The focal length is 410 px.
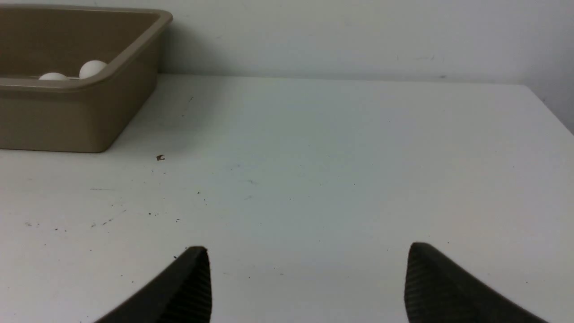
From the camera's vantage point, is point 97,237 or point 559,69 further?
point 559,69

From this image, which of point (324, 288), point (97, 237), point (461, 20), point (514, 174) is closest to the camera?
point (324, 288)

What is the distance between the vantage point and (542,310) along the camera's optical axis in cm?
27.9

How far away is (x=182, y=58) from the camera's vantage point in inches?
23.02

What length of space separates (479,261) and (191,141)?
0.31m

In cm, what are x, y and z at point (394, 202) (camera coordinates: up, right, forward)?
(-3.0, 8.9, 36.8)

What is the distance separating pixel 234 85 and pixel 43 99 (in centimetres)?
24.4

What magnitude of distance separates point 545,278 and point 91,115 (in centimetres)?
40.9

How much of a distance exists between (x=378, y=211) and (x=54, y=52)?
0.48m

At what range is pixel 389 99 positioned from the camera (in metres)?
0.53

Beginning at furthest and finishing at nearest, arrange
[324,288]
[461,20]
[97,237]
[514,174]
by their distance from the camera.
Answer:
[461,20], [514,174], [97,237], [324,288]

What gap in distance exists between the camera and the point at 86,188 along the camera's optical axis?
0.39 metres

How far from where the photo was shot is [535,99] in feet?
1.72

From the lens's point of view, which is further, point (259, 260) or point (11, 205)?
point (11, 205)

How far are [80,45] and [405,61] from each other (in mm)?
441

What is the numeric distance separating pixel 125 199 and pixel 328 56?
0.34m

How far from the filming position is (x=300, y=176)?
40.0 centimetres

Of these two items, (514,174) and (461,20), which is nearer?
(514,174)

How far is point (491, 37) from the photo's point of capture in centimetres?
55.0

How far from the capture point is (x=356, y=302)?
284 millimetres

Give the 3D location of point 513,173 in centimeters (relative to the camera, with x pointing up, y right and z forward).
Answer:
(-0.5, 21.3, 40.2)

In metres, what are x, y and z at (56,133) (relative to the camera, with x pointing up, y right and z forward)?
(0.035, -0.238, 0.405)

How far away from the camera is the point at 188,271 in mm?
98
